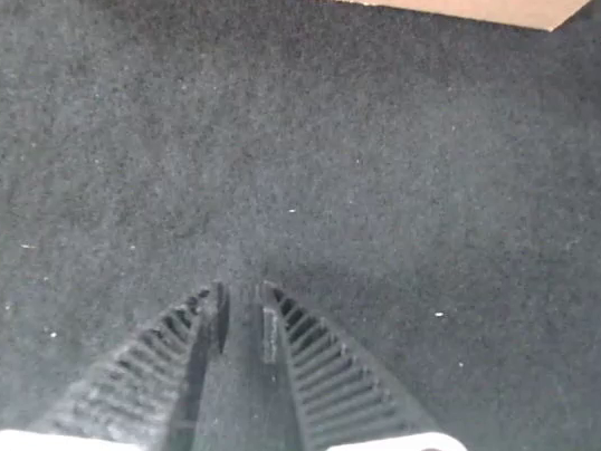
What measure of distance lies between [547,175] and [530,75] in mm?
31

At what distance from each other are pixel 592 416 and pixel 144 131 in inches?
6.01

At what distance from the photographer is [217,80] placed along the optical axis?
0.147 meters

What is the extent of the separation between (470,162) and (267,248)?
6.6cm

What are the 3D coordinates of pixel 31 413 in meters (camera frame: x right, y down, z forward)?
(-0.075, 0.053, 0.140)

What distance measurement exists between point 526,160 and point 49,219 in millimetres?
143

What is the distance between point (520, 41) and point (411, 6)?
0.035 m

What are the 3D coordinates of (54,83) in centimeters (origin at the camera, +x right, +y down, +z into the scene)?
(-7.5, -4.3, 15.0)

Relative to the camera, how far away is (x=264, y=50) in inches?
5.89

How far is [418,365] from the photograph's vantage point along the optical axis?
0.146 meters

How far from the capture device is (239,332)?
0.140 metres

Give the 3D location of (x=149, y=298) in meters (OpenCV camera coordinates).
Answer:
(-0.044, 0.021, 0.145)

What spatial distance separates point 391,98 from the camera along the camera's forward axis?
0.156 metres

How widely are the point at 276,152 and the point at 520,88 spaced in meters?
0.077

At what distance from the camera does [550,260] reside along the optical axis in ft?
0.499

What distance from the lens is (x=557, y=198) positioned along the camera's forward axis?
154 millimetres

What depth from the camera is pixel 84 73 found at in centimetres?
15.1

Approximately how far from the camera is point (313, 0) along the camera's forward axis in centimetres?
15.3
